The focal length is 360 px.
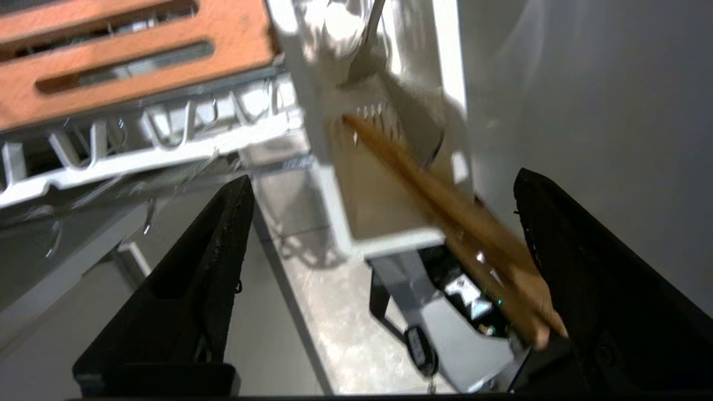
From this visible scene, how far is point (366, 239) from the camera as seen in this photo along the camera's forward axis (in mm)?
215

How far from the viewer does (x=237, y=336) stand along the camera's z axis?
2.035ft

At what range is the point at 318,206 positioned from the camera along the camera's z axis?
0.90m
